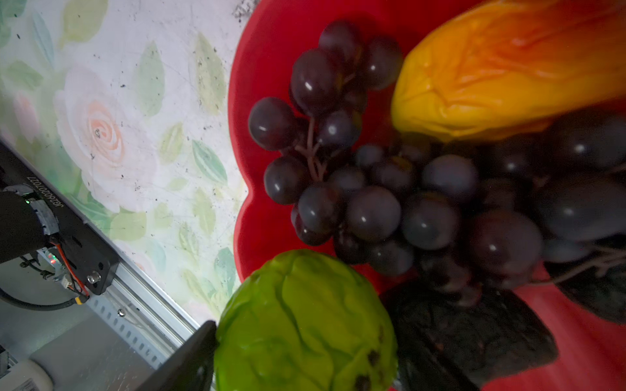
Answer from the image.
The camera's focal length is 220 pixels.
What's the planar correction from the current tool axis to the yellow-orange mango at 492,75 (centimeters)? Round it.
Right 5cm, up 9cm
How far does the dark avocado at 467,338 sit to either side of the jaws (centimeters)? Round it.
Right 6cm
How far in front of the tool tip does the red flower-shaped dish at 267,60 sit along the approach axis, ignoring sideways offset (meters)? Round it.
0.04m
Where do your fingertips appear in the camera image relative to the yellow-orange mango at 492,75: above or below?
Below
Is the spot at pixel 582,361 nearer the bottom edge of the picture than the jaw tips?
Yes
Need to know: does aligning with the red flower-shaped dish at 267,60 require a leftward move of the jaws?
Yes
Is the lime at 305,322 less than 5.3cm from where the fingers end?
Yes
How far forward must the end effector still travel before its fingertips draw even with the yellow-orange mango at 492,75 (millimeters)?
11mm
